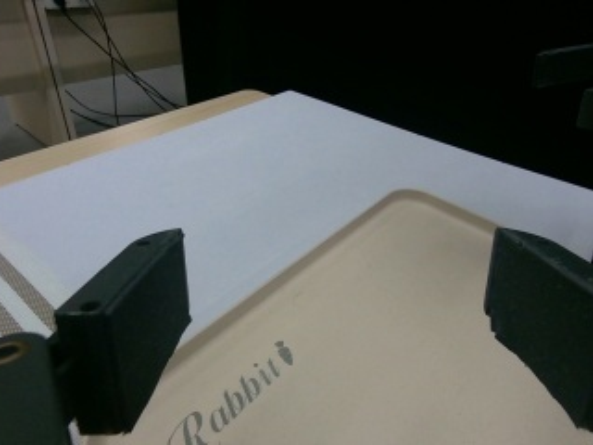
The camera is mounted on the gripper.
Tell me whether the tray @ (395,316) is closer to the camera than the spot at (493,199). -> yes
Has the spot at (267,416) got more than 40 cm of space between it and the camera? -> no
